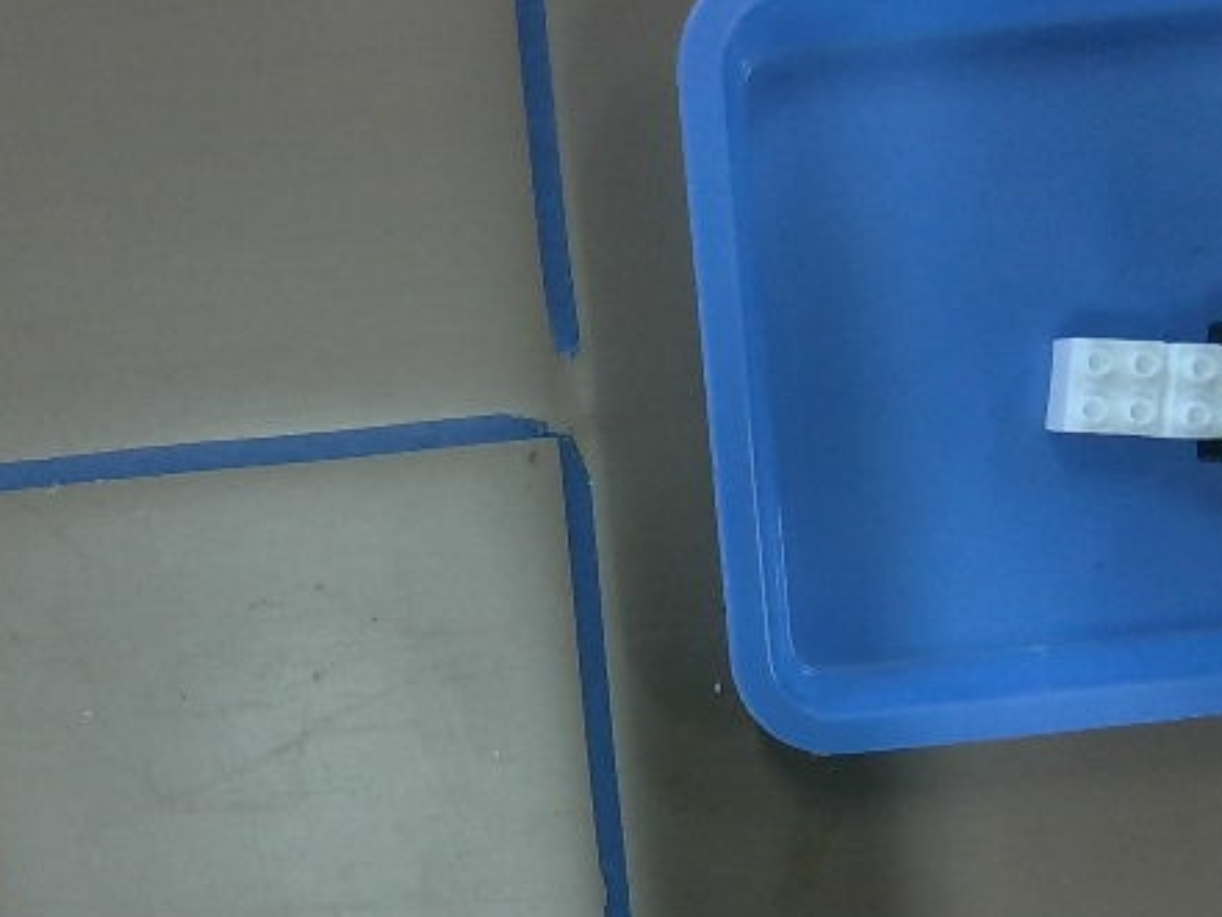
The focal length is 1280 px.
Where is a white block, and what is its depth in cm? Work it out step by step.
Location: (1156, 389)
Opposite edges: (1151, 437), (1157, 343)
Span in the image = √((1157 − 1151)² + (437 − 343)²) = 94 px
Physical span ≈ 3.2 cm
Depth = focal length × physical span ÷ span in the image = 1280 × 3.2 ÷ 94 = 43.6 cm
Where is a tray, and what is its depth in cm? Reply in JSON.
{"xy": [971, 150], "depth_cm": 44.8}
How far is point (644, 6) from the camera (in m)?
0.44
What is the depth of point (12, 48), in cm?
44.0
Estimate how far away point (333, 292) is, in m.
0.45
